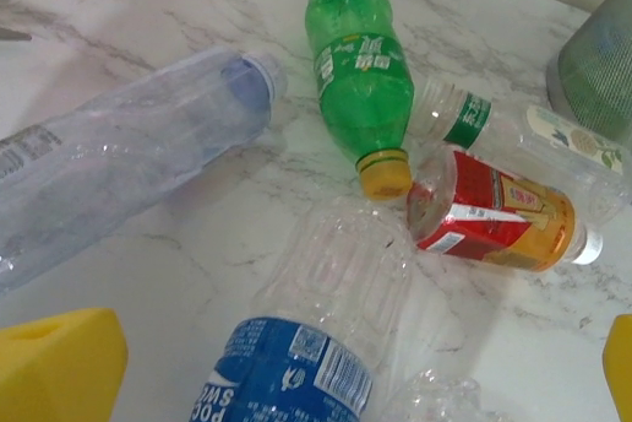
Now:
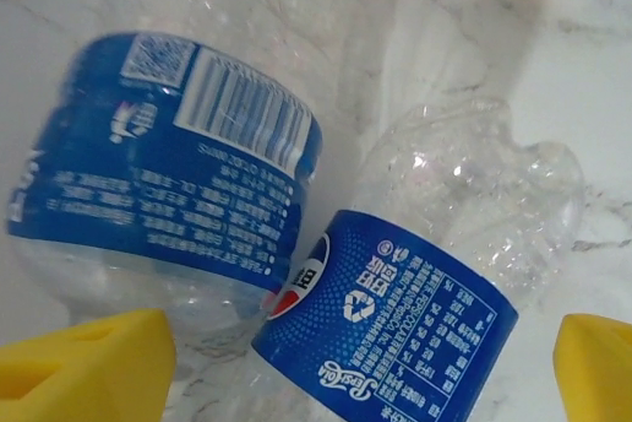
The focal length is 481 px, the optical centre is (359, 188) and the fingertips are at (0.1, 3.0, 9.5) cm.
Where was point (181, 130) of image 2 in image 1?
[316, 388]
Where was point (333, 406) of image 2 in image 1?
out of view
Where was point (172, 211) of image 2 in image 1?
out of view
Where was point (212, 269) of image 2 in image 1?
out of view
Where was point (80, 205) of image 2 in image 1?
out of view
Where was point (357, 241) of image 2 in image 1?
out of view
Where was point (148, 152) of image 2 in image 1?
[299, 399]
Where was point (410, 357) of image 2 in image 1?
out of view
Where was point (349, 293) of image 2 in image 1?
out of view
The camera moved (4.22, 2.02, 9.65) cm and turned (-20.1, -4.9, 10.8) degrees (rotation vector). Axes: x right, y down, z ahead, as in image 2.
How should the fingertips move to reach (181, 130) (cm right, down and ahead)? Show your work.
Same point in image 1: (316, 388)
Lens distortion: small
Corrected for the turn = (316, 388) rotated by (20.1, 4.9, -10.8) degrees = (379, 210)
Disparity in x = 379 - 181 = 198 px
Pixels from centre = 379 - 359 = 20 px
Depth = (focal length * move right - pixels from centre * move ahead) / disparity = (481 * 4.22 - 20 * 9.65) / 198 = (2029.82 - 193) / 198 = 1836.82 / 198 = 9.3 cm
Right of the camera = (x - centre x) * depth / focal length = (181 - 359) * 9.3 / 481 = -3.4 cm
Down from the camera = (y - centre y) * depth / focal length = (130 - 188) * 9.3 / 481 = -1.1 cm
Offset = (right, down, depth) - fingertips = (-3.4, -1.1, 9.3) - (0.1, 3.0, 9.5) = (-3.5, -4.1, -0.2) cm
Is that point where the fingertips would close? no
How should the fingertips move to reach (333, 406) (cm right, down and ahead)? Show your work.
Same point in image 1: out of view, so can't triangulate
Depth ≈ 9.6 cm
Right of the camera = (x - centre x) * depth / focal length = (333 - 359) * 9.6 / 481 = -0.5 cm
Down from the camera = (y - centre y) * depth / focal length = (406 - 188) * 9.6 / 481 = 4.4 cm
Offset = (right, down, depth) - fingertips = (-0.5, 4.4, 9.6) - (0.1, 3.0, 9.5) = (-0.6, 1.4, 0.1) cm
Is that point where the fingertips would close? maybe
